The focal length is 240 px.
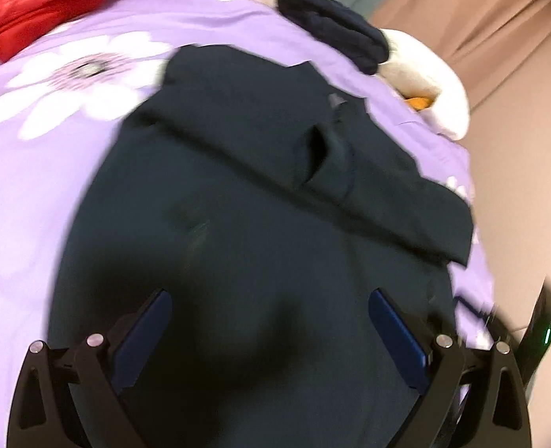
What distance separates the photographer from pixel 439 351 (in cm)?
6.1

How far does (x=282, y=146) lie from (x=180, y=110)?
12.1 centimetres

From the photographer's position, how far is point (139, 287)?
139 millimetres

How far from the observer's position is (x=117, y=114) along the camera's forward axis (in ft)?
0.658

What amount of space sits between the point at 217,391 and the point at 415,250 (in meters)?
0.311

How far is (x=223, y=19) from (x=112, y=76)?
0.315 metres

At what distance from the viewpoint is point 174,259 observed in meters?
0.161

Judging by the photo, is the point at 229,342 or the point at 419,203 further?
the point at 419,203

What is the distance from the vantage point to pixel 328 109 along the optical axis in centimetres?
39.8

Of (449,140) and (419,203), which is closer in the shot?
(419,203)

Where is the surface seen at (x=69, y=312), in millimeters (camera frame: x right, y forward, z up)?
(-130, 104, -57)

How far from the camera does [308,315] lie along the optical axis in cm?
19.0

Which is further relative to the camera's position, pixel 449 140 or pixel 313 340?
pixel 449 140

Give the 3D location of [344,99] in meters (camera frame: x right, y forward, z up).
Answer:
(0.146, 0.440, 0.257)

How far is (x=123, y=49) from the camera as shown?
0.796 ft

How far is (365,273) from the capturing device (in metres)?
0.247

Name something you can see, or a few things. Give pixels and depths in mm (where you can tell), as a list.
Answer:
- dark navy garment (229, 246): 187 mm
- lilac bedsheet (12, 206)
- red garment (32, 10)
- green light (547, 338)

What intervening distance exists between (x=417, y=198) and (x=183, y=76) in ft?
1.254
